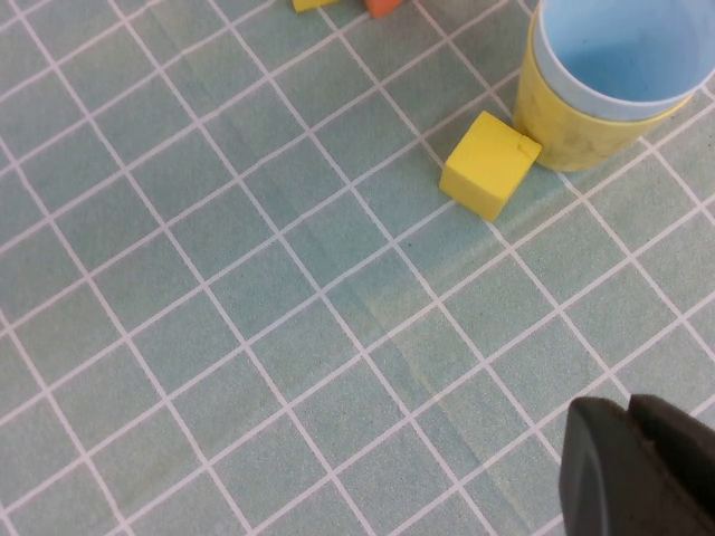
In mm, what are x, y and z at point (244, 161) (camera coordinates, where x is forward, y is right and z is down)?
(373, -63, -63)

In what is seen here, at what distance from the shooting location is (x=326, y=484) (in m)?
0.333

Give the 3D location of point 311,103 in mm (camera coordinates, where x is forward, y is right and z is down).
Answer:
(380, -27, -96)

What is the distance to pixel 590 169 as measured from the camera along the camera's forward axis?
1.203 ft

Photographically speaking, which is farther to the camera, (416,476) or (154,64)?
(154,64)

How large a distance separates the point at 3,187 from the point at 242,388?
0.174m

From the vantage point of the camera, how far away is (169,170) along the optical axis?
1.225ft

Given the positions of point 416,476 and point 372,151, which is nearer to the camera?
point 416,476

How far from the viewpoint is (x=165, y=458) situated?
338mm

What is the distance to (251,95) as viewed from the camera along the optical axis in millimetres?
382

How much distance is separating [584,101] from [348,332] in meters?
0.158

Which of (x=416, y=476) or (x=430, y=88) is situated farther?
(x=430, y=88)

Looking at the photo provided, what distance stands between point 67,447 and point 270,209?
15.8 cm

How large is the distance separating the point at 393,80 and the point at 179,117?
4.77 inches

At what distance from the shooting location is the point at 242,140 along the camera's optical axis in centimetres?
37.6

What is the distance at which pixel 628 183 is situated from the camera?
1.198 ft

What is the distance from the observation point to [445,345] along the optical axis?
348 mm

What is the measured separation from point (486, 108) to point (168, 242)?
0.617 feet

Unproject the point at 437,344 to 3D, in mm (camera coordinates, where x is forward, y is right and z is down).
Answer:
(348, 40, 35)

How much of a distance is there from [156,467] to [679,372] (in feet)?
0.866

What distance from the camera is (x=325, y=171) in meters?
0.371

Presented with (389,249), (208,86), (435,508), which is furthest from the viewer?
(208,86)

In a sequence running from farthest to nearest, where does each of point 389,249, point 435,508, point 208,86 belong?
1. point 208,86
2. point 389,249
3. point 435,508
